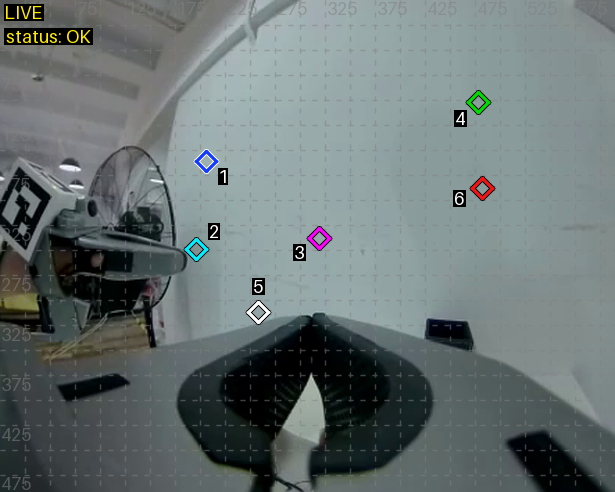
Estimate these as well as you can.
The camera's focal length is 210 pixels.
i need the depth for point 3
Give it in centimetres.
Roughly 61.5cm.
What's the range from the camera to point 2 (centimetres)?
It's about 111.7cm away.
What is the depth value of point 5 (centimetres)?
Somewhere near 80.4cm.
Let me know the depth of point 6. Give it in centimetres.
I'd estimate 36.1cm.
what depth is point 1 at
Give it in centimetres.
104.9cm or so.
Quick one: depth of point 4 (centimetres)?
Roughly 33.2cm from the viewpoint.
